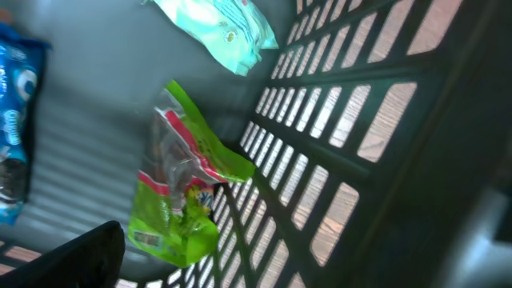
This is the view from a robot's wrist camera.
When adding a border on one side to centre the blue packet seen at [22, 51], which side is left without a border, right or left?
Answer: right
Moving the center of a region of interest from the blue packet seen at [22, 51] over to the green packet seen at [189, 162], is the horizontal move to the left or right?
Answer: right
